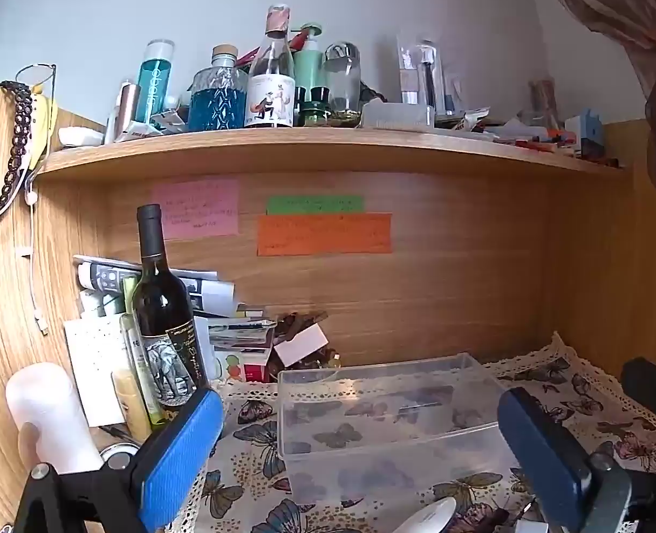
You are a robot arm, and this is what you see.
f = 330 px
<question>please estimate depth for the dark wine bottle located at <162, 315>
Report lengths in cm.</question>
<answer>31.3 cm</answer>
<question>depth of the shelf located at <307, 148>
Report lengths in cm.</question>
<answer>30.0 cm</answer>
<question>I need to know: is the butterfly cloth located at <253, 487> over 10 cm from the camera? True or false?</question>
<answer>True</answer>
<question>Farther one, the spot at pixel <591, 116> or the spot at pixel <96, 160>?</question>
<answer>The spot at pixel <591, 116></answer>
